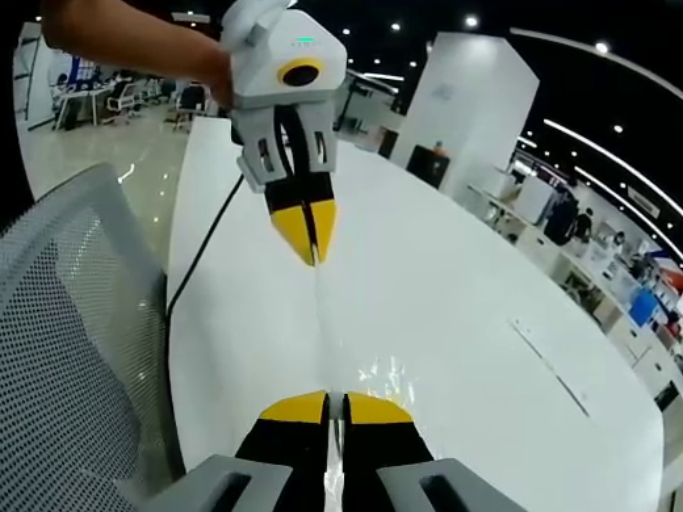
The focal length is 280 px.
Along the camera's viewing axis, the surface at (519,344) is 422 millimetres out.
The camera is separated from the table near (466,302) by 488 millimetres.
From the viewpoint of this photo, the surface at (118,226) is 233 millimetres away.
In this image, the depth of the surface at (503,319) is roughly 483 millimetres.
Going straight from the bag near (367,374) to the surface at (503,319) covers 362 millimetres.
For the bag near (367,374) versus the surface at (406,197), the deeper object is the surface at (406,197).
